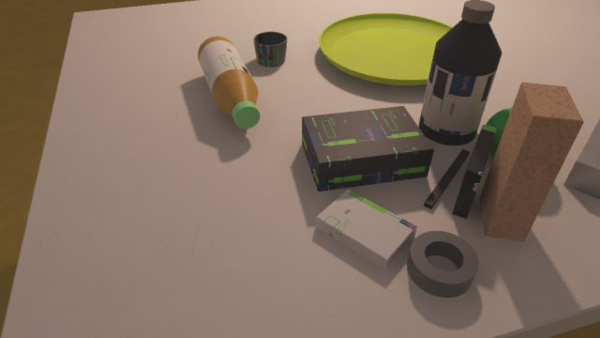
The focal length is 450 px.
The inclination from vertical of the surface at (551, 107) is 90 degrees.
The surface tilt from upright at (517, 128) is 0 degrees.
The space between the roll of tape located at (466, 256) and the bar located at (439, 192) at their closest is 0.045 meters.
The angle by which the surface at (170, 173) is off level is 0 degrees.
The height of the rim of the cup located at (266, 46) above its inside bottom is 0.029 meters.
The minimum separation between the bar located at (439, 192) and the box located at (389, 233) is 0.041 meters.
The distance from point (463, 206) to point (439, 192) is 0.035 meters.
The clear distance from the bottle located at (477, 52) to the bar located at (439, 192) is 0.013 meters.
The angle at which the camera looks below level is 40 degrees.
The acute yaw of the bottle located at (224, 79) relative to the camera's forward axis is 20 degrees.
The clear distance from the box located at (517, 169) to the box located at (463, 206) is 0.005 meters.
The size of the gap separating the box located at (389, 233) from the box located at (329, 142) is 0.014 meters.
